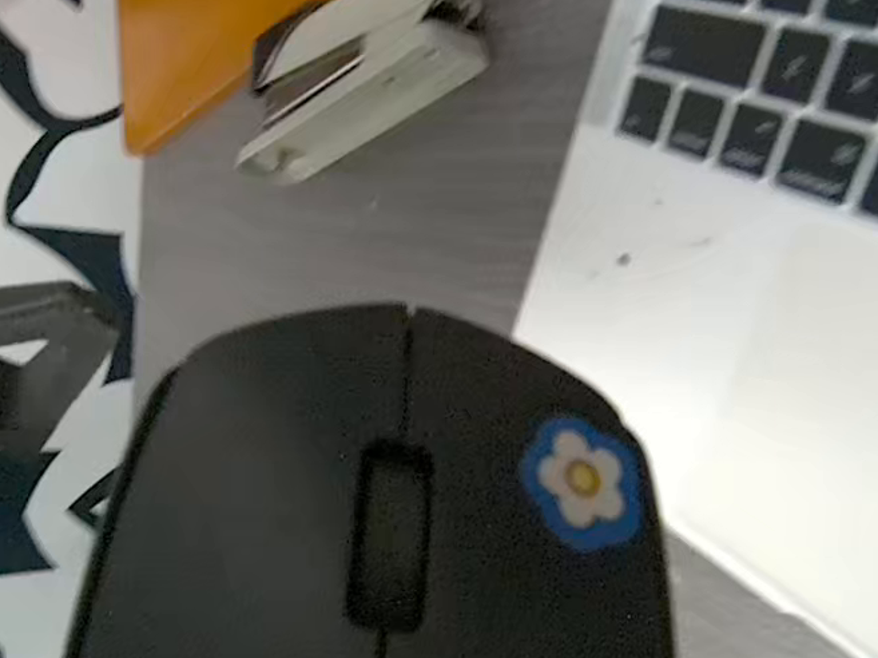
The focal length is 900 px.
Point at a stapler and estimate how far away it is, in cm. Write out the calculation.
Location: (378, 52)
Endpoints: (314, 8), (387, 130)
Apparent span = sqrt((387 - 314)^2 + (130 - 8)^2) = 142 px
Real span ≈ 5.9 cm
Depth = focal length * real span / apparent span = 900 * 5.9 / 142 = 37.4 cm
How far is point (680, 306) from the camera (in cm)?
26.9
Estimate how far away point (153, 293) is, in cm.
63.7
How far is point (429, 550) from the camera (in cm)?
8.2
